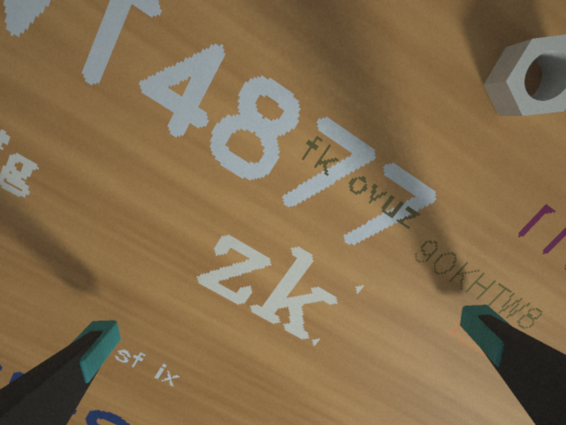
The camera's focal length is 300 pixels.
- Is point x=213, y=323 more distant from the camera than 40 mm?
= yes
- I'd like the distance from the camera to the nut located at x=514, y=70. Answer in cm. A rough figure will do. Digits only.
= 7
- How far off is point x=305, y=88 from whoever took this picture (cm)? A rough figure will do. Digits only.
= 8
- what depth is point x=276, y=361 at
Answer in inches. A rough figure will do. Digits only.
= 4
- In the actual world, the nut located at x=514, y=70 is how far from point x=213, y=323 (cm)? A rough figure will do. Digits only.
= 11
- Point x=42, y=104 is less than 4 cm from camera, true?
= no
